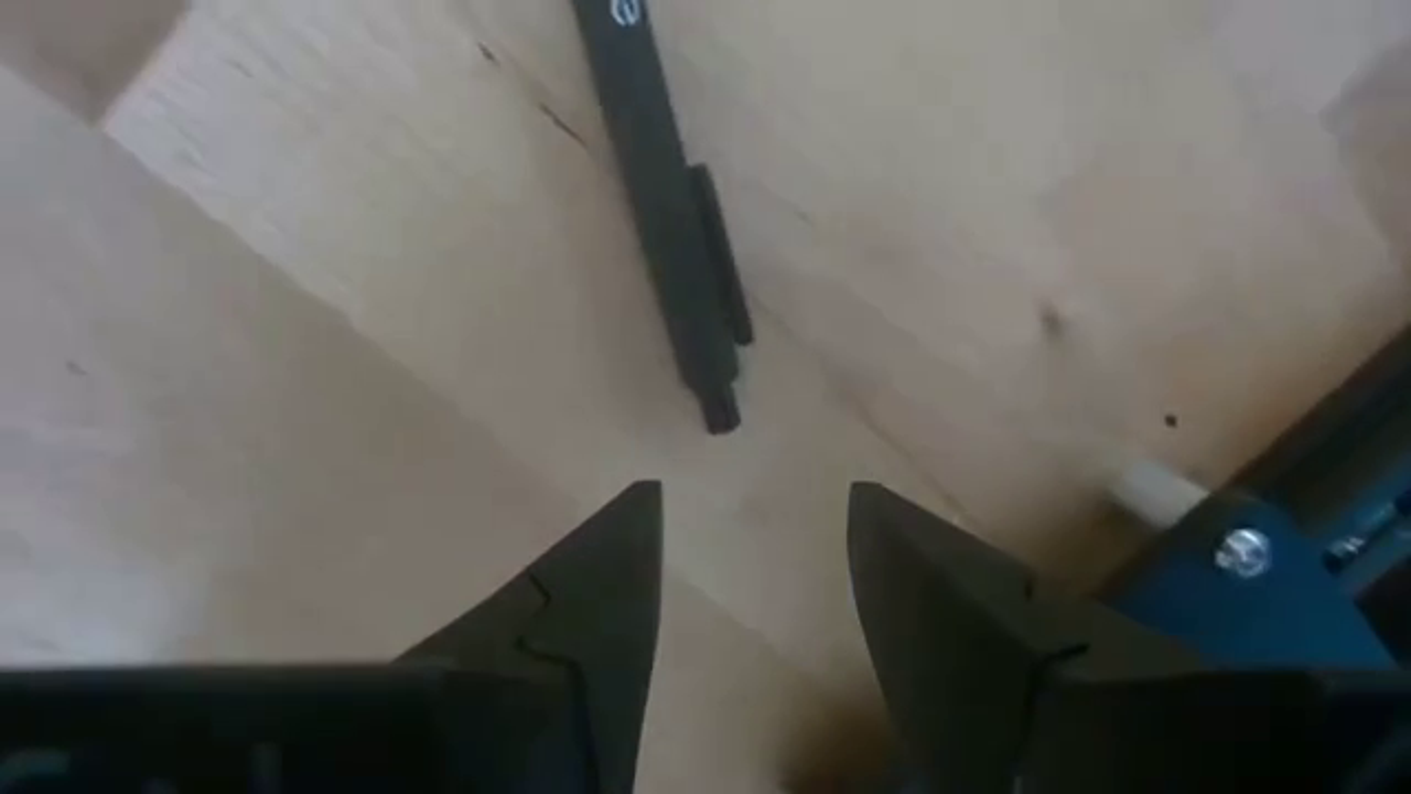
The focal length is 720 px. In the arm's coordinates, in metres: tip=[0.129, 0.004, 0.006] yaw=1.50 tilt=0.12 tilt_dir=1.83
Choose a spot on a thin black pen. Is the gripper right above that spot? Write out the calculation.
Thin black pen: pixel (664, 210)
Going straight down, the gripper lands at: (750, 460)
Gap right in the image ≈ -0.015 m
Gap up in the image ≈ 0.044 m
Image right, in the arm's axes = (cos(yaw), sin(yaw)) = (cos(1.50), sin(1.50)) = (0.071, 0.997)
Image up, in the arm's axes = (-sin(yaw), cos(yaw)) = (-0.997, 0.071)
Move = gap right × image right + gap up × image up = -0.015 × (0.071, 0.997) + 0.044 × (-0.997, 0.071) = (-0.045, -0.012) m
Target = tip + move = (0.129, 0.004) + (-0.045, -0.012) = (0.084, -0.008) m
Distance to move = √((-0.045)² + (-0.012)²) = 0.047 m
Lined up (within 0.02 m)? 0.047 ≥ 0.02, so no
